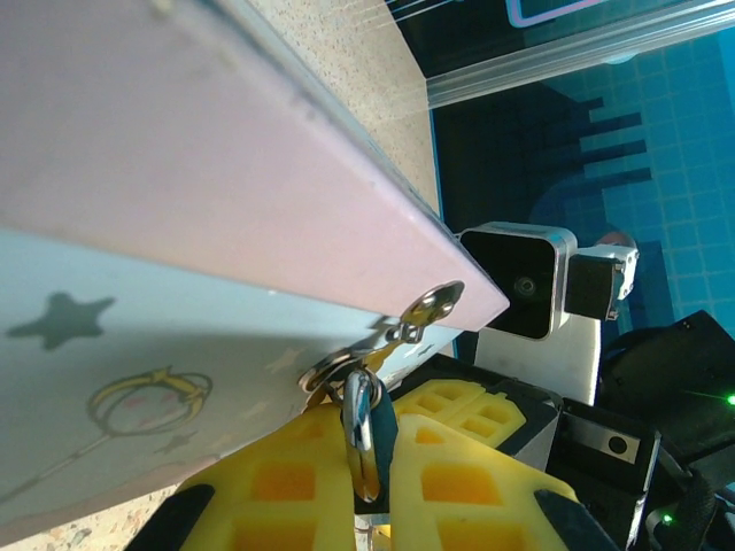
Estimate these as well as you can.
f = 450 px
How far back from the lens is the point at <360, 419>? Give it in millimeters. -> 77
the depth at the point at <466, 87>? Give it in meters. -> 0.741
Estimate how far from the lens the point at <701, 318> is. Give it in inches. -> 8.4
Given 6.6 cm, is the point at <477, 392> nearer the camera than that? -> No.
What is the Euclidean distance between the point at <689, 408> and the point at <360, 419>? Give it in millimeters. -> 197
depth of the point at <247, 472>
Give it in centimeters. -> 6.7
